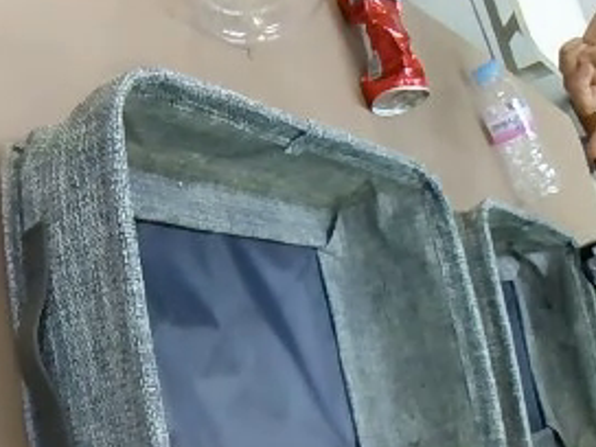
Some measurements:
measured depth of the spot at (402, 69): 0.66m
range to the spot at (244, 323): 0.44m
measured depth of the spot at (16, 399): 0.32m
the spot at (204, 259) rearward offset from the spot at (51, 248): 0.13m
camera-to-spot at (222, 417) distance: 0.40m
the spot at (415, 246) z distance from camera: 0.52m
